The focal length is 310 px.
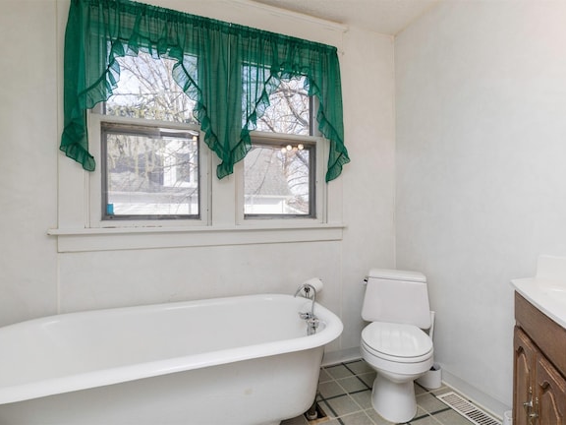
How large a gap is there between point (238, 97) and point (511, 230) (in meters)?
1.79

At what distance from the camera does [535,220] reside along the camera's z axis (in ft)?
5.03

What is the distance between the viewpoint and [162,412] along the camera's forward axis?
4.22ft

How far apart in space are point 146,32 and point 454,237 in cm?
226

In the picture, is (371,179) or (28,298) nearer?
(28,298)

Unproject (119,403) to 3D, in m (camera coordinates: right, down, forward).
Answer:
(-0.63, 0.73, 1.23)

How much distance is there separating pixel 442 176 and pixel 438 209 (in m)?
0.22

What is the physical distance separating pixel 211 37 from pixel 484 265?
7.12 feet

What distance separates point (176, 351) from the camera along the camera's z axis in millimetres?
1841

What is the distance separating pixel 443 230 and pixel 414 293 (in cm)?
47

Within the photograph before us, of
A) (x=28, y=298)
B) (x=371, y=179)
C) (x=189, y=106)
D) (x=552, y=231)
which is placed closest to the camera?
(x=552, y=231)

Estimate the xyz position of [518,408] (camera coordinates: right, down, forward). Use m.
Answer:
(0.95, 0.79, 1.22)

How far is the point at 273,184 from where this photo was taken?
2329 millimetres

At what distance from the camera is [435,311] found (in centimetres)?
214

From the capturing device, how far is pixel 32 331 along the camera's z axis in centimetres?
158

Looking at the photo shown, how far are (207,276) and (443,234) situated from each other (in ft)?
5.26

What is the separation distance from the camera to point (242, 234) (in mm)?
2158

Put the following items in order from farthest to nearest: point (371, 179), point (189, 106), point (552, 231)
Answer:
point (371, 179), point (189, 106), point (552, 231)

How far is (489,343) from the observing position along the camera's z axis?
1.77 metres

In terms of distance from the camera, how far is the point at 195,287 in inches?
80.9

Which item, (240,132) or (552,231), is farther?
(240,132)

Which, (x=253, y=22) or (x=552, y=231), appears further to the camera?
(x=253, y=22)

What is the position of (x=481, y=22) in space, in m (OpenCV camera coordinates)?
(1.17, -1.12, 1.80)
